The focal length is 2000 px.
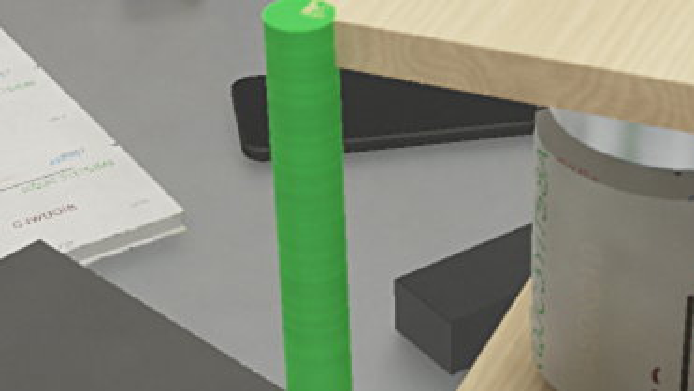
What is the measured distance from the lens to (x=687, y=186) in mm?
485

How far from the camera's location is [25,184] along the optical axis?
0.95 metres

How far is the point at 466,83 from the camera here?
0.39 meters

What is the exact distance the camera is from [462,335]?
821 millimetres

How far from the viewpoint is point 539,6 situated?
40.2 cm

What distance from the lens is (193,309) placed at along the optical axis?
87.6 centimetres

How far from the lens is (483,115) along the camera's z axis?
0.99 meters

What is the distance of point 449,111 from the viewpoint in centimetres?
100.0
